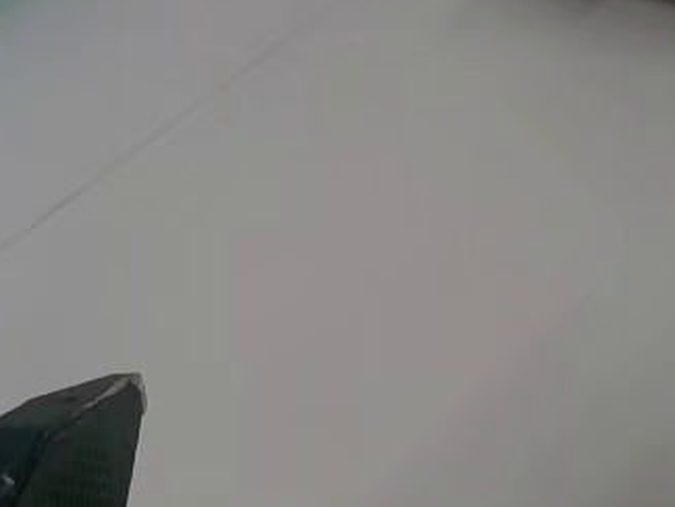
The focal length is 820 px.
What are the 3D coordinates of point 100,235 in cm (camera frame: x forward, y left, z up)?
(27.8, 7.9, 0.5)

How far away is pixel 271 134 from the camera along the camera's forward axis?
280 millimetres

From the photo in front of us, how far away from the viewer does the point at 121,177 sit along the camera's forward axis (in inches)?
11.50

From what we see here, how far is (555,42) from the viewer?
25.7 cm

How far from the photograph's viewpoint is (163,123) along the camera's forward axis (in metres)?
0.302

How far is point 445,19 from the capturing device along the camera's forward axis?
11.02 inches

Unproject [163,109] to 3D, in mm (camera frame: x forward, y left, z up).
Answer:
(306, 63, 52)

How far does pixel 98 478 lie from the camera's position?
8.3 cm

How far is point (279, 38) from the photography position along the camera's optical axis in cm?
30.8

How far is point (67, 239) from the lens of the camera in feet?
0.926

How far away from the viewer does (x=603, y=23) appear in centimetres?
25.4
